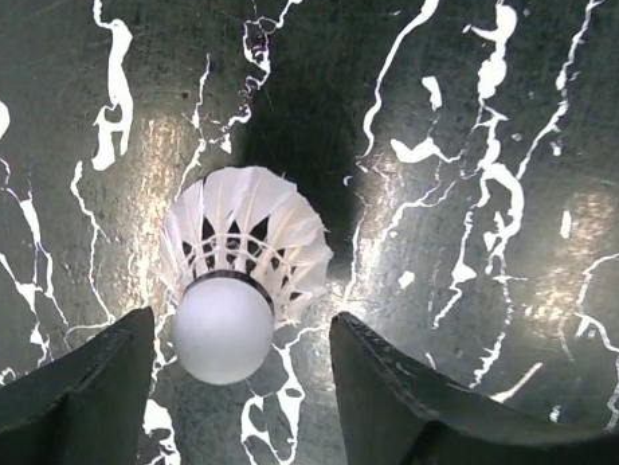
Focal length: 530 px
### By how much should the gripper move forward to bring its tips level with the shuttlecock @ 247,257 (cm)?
1.7 centimetres

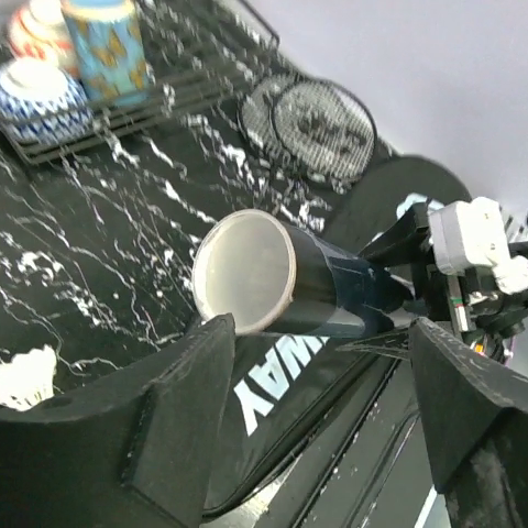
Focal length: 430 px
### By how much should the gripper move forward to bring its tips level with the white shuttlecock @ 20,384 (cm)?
10.5 centimetres

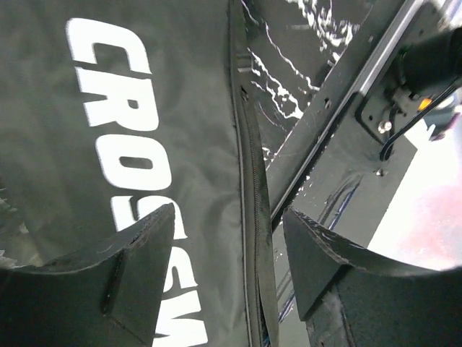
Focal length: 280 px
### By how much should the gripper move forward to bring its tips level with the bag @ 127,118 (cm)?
9.1 centimetres

